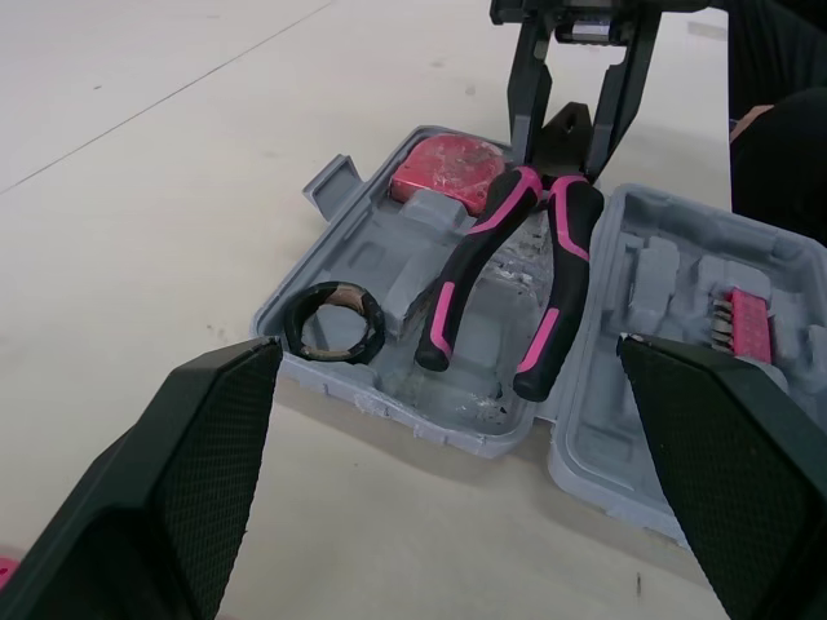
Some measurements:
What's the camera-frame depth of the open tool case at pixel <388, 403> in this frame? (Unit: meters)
The open tool case at pixel <388, 403> sits about 0.186 m away.
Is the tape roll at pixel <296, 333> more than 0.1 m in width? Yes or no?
No.
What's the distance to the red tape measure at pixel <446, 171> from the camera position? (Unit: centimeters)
Estimated at 29.2 cm.
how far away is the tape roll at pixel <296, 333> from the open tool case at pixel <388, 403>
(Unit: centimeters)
Roughly 5.3 cm.
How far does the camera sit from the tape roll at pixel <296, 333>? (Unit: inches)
I'd say 8.3 in.
